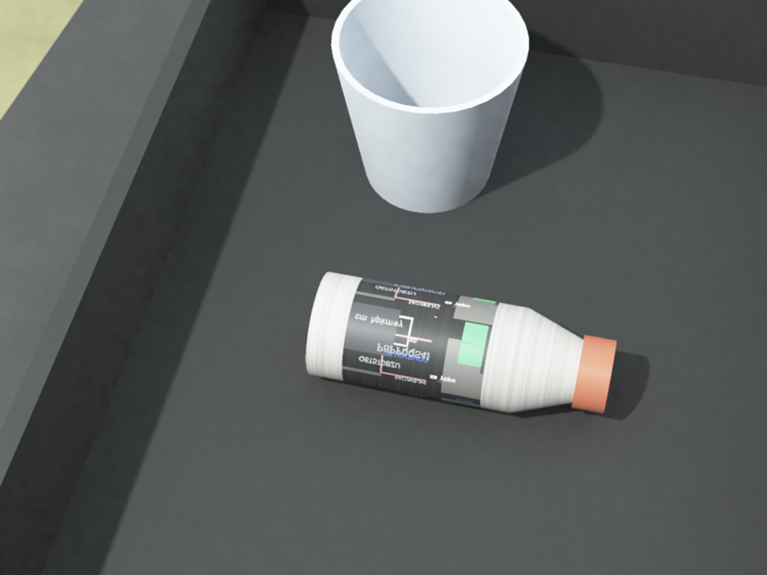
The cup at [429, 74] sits 70 cm from the camera.
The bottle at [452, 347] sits 60 cm from the camera.
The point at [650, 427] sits 62 cm from the camera.
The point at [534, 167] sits 71 cm from the camera.
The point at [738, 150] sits 71 cm from the camera.
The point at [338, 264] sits 67 cm from the camera.
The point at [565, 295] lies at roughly 66 cm from the camera.
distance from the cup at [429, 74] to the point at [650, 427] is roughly 20 cm
